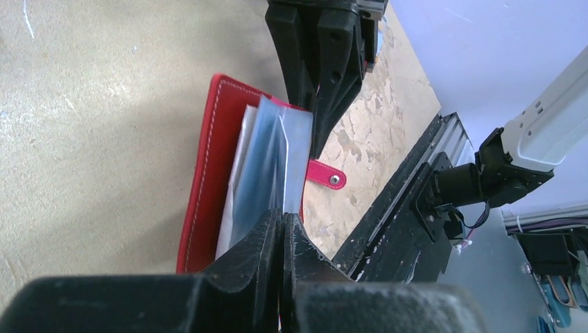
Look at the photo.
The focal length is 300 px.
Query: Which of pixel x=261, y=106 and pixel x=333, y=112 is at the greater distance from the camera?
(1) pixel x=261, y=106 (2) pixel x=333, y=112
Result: 2
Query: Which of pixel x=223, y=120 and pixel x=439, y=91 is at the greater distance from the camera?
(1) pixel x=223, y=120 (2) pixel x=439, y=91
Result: 2
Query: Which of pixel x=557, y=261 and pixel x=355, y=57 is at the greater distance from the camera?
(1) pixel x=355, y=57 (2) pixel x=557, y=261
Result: 2
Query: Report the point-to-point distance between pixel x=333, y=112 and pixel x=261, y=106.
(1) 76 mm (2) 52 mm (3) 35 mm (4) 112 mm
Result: 4
